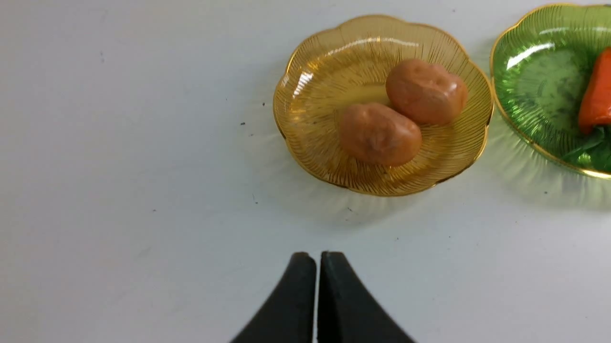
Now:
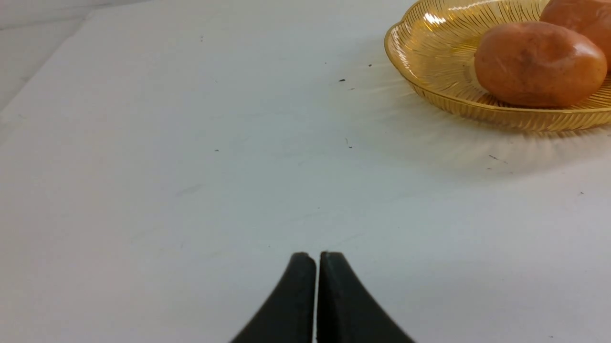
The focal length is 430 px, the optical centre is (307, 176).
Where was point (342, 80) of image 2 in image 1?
[242, 123]
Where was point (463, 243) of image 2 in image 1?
hidden
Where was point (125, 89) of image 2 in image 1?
[47, 135]
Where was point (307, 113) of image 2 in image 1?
[218, 165]
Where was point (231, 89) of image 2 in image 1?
[149, 135]
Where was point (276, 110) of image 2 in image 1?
[193, 162]
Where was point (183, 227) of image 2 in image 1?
[146, 288]
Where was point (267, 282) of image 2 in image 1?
[213, 327]
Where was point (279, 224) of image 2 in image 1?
[213, 279]
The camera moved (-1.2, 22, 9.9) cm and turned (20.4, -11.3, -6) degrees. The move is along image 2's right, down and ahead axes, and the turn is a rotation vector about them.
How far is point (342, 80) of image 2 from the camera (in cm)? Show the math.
In image 1: (242, 123)
Lens distortion: small
Without the rotation = (242, 123) rotated by (-20.4, 11.3, 6) degrees = (325, 276)
Disparity in y = 276 − 80 = 196 px
Pixels from centre = 276 − 176 = 100 px
Depth = (focal length × move down − pixels from centre × move ahead) ÷ disparity = (430 × 22 − 100 × 9.9) ÷ 196 = (9460 − 990) ÷ 196 = 8470 ÷ 196 = 43.2 cm
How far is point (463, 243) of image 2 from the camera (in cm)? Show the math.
In image 1: hidden, so can't triangulate
Depth by eye ≈ 26.2 cm
